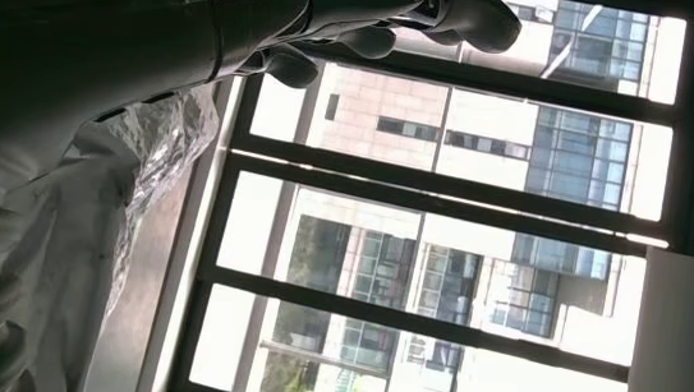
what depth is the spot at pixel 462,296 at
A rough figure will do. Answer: The spot at pixel 462,296 sits about 273 centimetres away.
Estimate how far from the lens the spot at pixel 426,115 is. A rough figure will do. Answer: Estimated at 287 centimetres.
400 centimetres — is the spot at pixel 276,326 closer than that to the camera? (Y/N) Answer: Y.
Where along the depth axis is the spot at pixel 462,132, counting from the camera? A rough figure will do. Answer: About 282 centimetres.
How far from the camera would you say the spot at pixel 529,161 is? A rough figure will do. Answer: The camera is 274 centimetres from the spot at pixel 529,161.
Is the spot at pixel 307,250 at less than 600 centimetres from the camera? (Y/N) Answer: Y.
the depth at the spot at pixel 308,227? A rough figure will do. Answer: It's about 290 centimetres away.
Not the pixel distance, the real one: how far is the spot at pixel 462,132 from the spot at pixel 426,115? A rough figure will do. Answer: Just about 21 centimetres.
